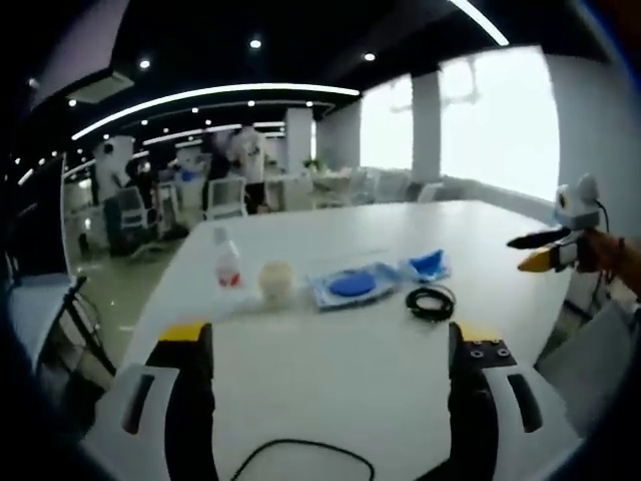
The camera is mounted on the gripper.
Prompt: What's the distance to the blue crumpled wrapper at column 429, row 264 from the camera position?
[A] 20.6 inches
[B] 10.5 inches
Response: [A] 20.6 inches

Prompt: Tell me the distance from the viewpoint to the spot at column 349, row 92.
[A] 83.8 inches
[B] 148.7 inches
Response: [B] 148.7 inches

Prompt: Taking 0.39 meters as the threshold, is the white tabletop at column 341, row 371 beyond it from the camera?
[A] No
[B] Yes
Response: [A] No

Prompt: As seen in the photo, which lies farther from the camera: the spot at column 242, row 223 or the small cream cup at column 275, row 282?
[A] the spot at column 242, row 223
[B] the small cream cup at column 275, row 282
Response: [A] the spot at column 242, row 223

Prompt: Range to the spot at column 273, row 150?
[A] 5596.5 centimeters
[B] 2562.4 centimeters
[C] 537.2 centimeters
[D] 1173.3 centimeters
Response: [C] 537.2 centimeters

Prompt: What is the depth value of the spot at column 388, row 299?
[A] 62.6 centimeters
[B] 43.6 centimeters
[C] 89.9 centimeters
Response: [B] 43.6 centimeters

